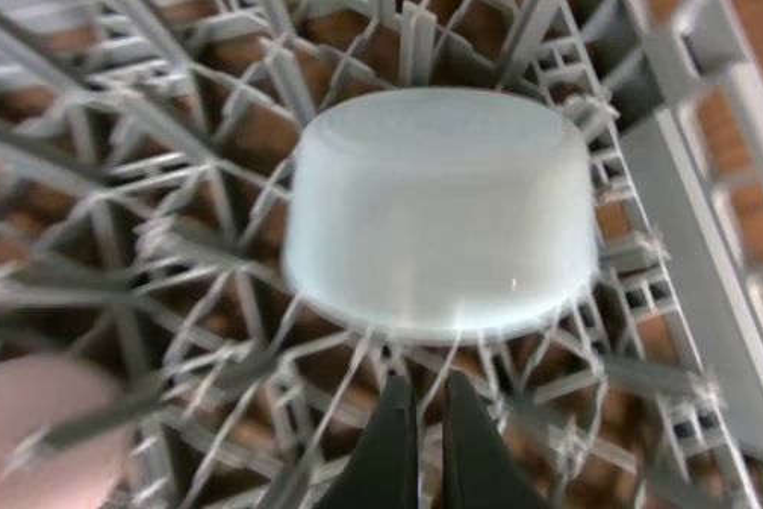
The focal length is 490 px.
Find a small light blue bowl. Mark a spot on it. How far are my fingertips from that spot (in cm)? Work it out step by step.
Where the fingertips would meet: at (435, 414), depth ≈ 9.5 cm
Small light blue bowl: at (441, 214), depth ≈ 13.9 cm
Forward = object depth - fingertip depth = 13.9 - 9.5 = 4.4 cm
Right of the fingertips ≈ 0.2 cm
Down from the fingertips ≈ -4.0 cm
Straight-line distance = sqrt(forward^2 + right^2 + down^2) = sqrt(4.4^2 + 0.2^2 + (-4.0)^2) = 5.9 cm
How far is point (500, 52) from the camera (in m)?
0.24
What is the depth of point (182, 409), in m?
0.22
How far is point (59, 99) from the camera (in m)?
0.25
